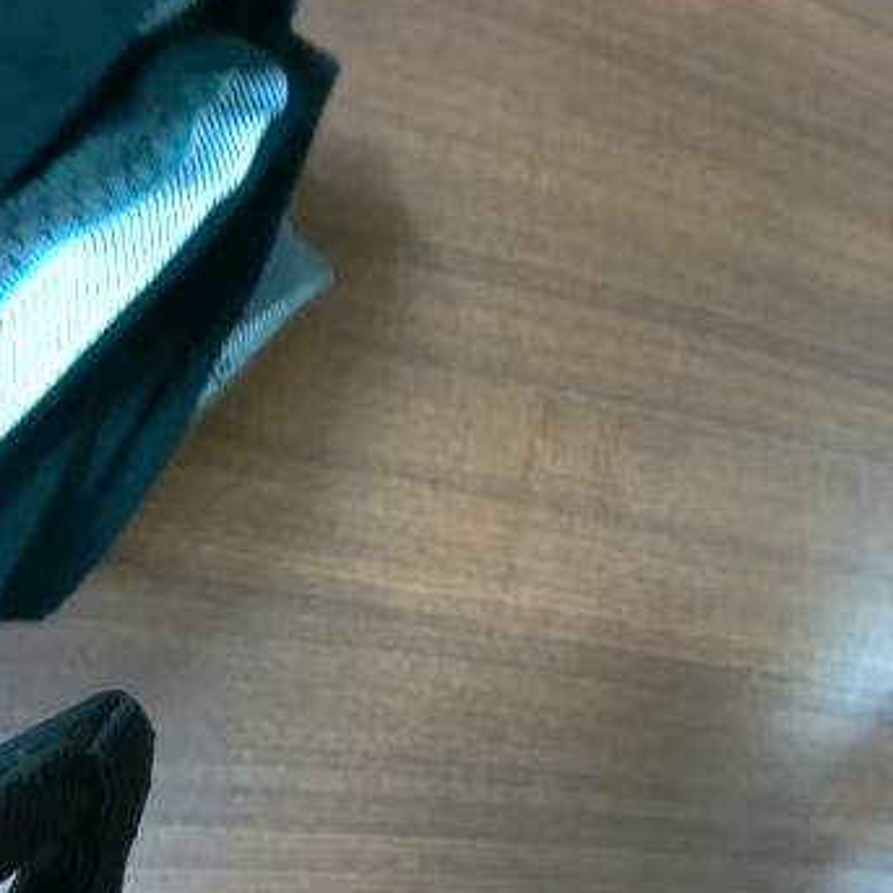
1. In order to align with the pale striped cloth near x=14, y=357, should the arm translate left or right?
left
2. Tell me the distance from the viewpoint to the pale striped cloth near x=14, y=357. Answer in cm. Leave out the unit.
18.2
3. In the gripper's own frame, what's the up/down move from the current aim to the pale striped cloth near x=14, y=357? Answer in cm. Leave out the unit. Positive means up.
+0.8
